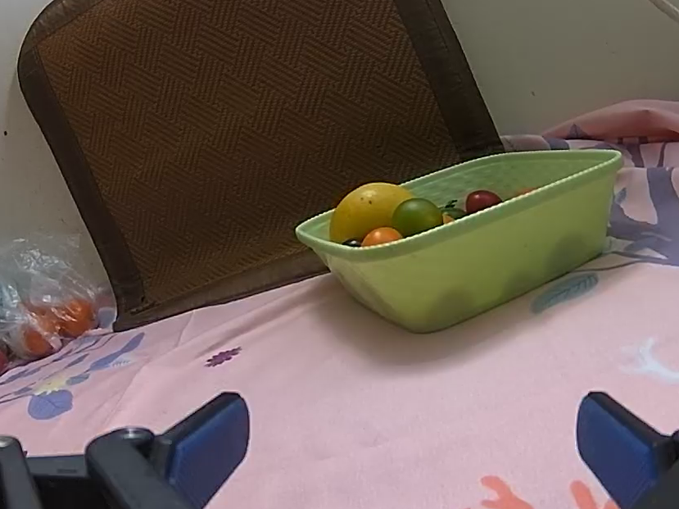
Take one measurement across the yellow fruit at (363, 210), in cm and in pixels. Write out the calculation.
Actual span ≈ 5.5 cm
Edges: (329, 227), (406, 190)
Apparent span = √((406 − 329)² + (227 − 190)²) = 85 px
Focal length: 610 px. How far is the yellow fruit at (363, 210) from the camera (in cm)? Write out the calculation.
Depth = focal length × actual span ÷ apparent span = 610 × 5.5 ÷ 85 = 39.5 cm
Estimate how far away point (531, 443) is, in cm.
20.2
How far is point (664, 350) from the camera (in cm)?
22.7
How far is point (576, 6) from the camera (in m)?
0.493
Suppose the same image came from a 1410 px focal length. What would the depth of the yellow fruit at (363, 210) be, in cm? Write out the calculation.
Depth = focal length × actual span ÷ apparent span = 1410 × 5.5 ÷ 85 = 91.2 cm
